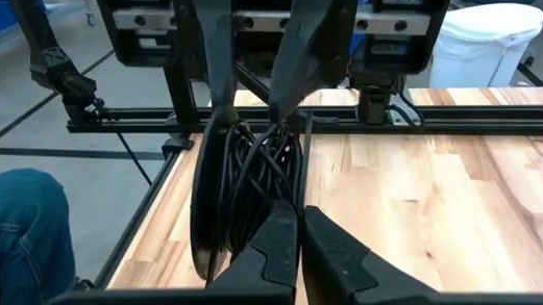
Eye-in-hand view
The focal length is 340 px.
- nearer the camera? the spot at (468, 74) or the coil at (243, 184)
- The coil at (243, 184).
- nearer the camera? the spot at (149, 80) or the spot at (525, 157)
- The spot at (525, 157).
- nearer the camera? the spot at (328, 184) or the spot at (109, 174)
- The spot at (328, 184).
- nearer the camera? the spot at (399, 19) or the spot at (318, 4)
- The spot at (318, 4).
